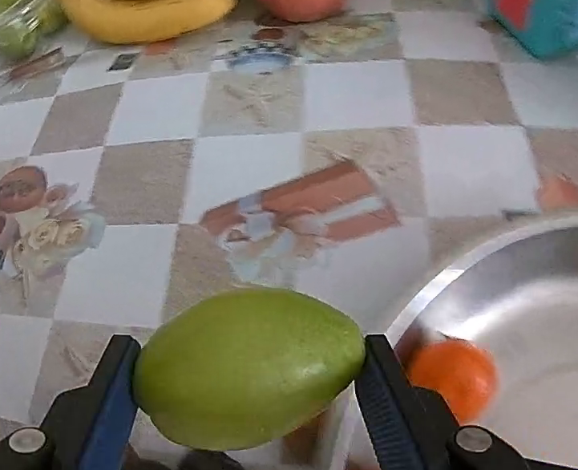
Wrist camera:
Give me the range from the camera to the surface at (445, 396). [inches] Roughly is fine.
Roughly 7 in
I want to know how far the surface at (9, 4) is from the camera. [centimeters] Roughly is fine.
Roughly 42 cm
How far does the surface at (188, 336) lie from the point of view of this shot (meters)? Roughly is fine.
Roughly 0.11 m
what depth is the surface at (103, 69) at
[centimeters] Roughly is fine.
Roughly 36 cm
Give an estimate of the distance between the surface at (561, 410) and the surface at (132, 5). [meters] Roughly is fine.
Roughly 0.40 m
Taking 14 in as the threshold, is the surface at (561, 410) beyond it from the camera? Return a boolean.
False
